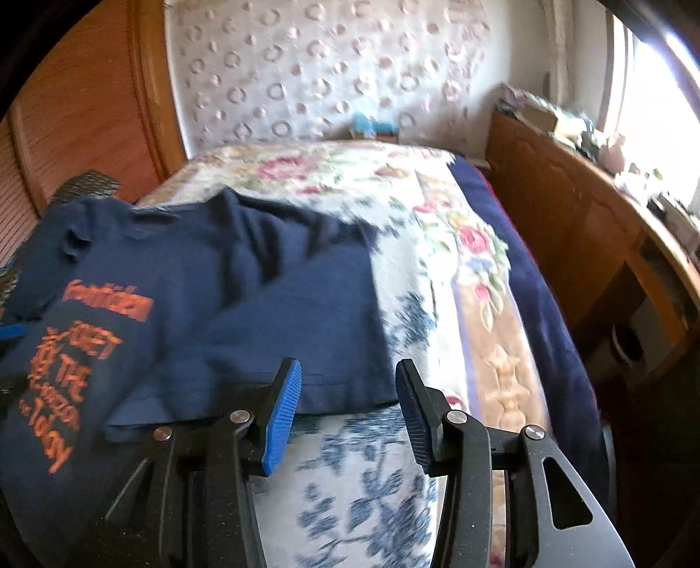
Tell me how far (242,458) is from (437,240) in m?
0.67

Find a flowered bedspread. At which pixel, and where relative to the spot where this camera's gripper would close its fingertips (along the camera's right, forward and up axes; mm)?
(442, 262), offset (210, 465, 117)

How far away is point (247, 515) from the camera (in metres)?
0.04

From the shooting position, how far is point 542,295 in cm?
52.6

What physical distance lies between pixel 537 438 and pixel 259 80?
83.82 inches

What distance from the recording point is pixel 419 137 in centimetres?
163.0

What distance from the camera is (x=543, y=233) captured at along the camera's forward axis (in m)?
1.10

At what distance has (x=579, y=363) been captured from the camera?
1.254 feet

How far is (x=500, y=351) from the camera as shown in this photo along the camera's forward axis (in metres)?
0.44

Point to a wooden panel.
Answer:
(88,109)

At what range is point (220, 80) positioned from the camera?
4.342 ft

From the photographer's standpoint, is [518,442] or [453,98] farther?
[453,98]

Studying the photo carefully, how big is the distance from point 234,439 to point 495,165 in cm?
200.9

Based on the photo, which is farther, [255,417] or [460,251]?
[460,251]

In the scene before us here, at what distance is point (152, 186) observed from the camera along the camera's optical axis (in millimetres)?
965

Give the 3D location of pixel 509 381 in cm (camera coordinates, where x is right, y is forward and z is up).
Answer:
(27.5, 39.8, -14.3)

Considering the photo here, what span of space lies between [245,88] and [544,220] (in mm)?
2055

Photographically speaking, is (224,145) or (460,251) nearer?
(460,251)

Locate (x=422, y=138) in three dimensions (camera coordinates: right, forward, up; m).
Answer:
(0.512, 1.633, 1.118)
